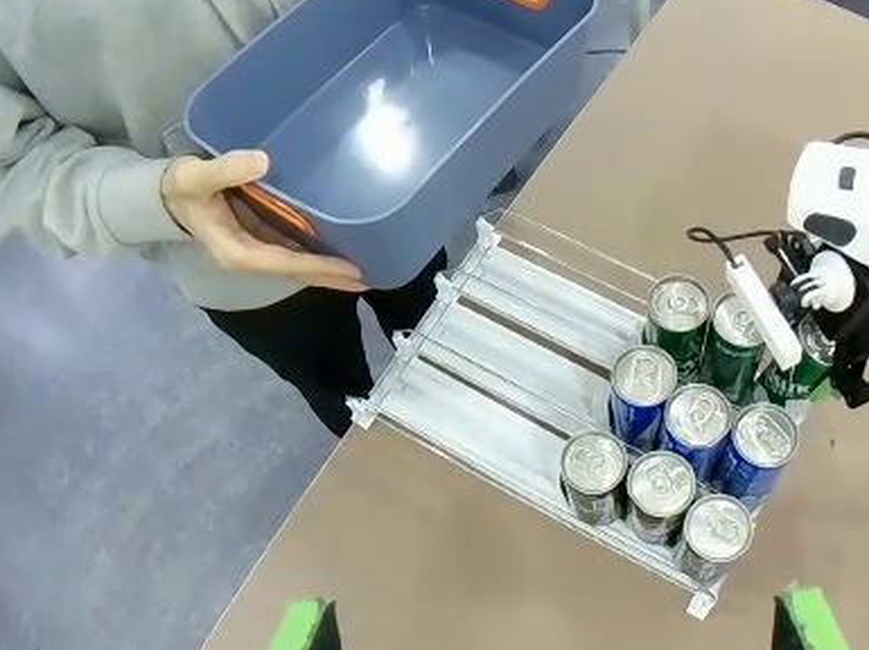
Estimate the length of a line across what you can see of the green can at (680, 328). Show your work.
True size ≈ 4.7 cm
Endpoints: (646, 325), (704, 331)
Size in the image = √((704 − 646)² + (331 − 325)²) = 58 px
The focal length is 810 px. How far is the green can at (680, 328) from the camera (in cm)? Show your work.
Distance = focal length × true size ÷ size in the image = 810 × 4.7 ÷ 58 = 65.6 cm
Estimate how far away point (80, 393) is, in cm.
179.9
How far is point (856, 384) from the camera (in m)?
0.574
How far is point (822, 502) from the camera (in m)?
0.714
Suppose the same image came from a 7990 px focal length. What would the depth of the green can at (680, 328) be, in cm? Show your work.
Distance = focal length × true size ÷ size in the image = 7990 × 4.7 ÷ 58 = 647.5 cm
